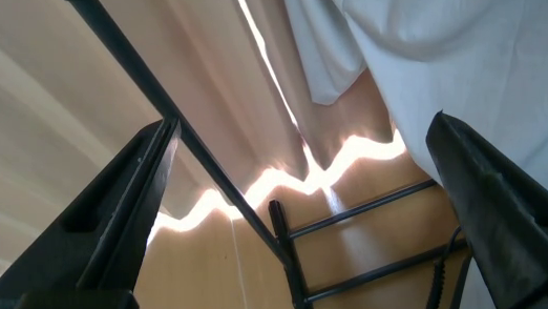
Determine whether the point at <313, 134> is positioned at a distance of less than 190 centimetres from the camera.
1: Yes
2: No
1
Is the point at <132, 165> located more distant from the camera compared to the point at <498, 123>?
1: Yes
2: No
2
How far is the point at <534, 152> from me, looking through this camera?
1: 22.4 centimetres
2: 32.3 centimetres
2
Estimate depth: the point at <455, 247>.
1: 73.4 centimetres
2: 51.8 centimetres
1
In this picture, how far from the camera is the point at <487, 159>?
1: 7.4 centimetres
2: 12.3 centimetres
2
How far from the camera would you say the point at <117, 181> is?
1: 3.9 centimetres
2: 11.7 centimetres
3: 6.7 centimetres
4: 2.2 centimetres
2
